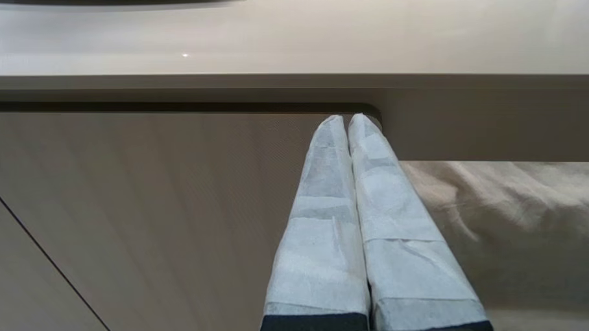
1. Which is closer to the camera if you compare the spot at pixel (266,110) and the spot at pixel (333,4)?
Pretty sure it's the spot at pixel (266,110).
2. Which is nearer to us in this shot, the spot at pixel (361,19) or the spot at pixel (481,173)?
The spot at pixel (361,19), I think.
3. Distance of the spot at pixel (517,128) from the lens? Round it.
Somewhere near 14in.
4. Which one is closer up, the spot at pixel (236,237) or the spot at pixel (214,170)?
The spot at pixel (214,170).
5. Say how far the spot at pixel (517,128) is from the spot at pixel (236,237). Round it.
Approximately 12in.
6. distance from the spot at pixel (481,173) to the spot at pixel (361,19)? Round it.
Around 15in.
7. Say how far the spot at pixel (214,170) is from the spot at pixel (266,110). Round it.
Around 4in, point to point.
